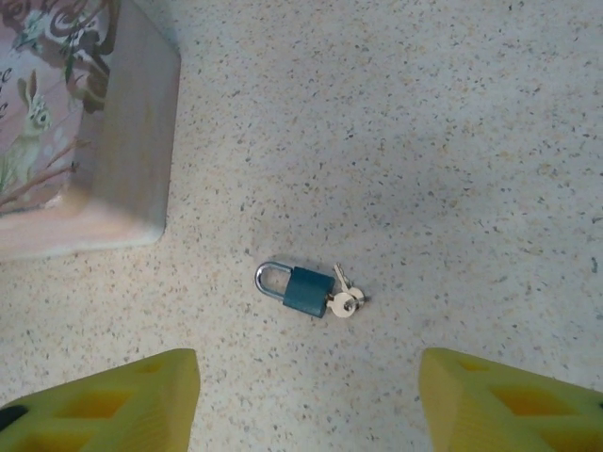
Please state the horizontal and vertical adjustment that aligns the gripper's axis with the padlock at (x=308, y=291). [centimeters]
right by 0.1 centimeters, down by 5.3 centimeters
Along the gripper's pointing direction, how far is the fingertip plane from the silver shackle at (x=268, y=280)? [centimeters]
12.7 centimeters
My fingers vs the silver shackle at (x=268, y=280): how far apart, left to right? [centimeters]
left by 2.4 centimeters
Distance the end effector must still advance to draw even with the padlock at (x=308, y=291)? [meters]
0.105 meters
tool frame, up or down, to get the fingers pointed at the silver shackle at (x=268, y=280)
down
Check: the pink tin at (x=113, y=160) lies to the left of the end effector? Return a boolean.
true
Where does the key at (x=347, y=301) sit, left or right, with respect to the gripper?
right
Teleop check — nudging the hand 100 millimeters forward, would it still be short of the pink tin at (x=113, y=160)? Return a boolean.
true
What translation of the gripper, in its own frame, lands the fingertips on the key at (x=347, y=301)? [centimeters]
right by 2.4 centimeters, down by 6.0 centimeters, forward by 10.5 centimeters
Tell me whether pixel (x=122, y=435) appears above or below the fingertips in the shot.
below
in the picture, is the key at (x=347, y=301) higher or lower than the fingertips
higher
